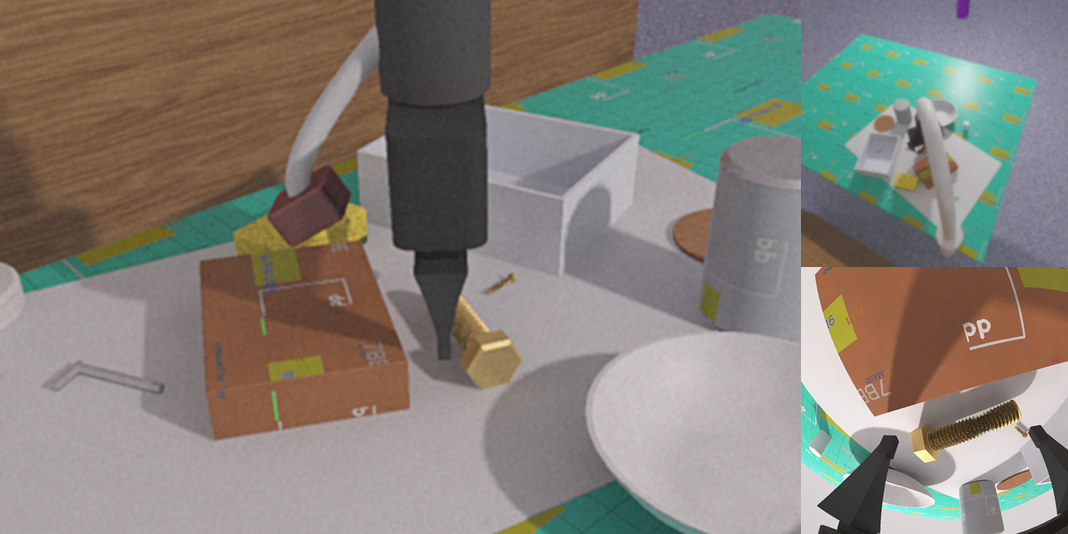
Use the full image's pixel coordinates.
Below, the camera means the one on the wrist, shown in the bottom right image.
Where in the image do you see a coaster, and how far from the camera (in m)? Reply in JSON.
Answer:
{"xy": [1015, 481], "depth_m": 0.207}

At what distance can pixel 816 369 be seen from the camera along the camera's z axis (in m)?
0.097

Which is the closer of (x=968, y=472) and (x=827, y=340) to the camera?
(x=827, y=340)

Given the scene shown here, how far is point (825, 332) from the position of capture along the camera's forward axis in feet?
0.257

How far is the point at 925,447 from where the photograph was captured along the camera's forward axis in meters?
0.100

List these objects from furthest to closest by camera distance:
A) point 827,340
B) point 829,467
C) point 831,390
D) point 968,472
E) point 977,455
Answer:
point 829,467 > point 968,472 > point 977,455 > point 831,390 > point 827,340

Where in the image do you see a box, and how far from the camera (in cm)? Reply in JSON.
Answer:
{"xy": [944, 327], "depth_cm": 5.0}

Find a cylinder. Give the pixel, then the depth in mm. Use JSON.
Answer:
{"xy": [820, 443], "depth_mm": 133}

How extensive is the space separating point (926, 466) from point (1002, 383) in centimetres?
14.7

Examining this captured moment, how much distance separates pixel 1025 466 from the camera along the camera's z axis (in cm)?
18.1

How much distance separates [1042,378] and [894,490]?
313mm

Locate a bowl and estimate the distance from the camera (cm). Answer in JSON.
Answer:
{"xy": [904, 494], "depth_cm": 22.1}

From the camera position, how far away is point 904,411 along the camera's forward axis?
0.119 metres

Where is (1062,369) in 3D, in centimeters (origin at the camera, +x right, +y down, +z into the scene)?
(12.9, -3.2, 8.3)

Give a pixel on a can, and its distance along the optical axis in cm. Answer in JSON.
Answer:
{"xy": [980, 508], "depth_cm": 14.9}

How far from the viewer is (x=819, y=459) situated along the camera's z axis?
223mm

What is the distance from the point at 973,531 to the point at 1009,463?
0.128 m

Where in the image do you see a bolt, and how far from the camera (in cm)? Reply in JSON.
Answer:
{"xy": [961, 431], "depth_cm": 10.0}

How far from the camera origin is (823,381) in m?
0.105

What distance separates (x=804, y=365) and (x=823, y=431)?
4.13 inches

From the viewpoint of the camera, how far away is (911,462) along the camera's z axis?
0.168 meters

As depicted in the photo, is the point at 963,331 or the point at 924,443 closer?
the point at 963,331

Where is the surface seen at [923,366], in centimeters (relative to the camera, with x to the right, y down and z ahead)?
(-0.6, -1.6, 6.1)
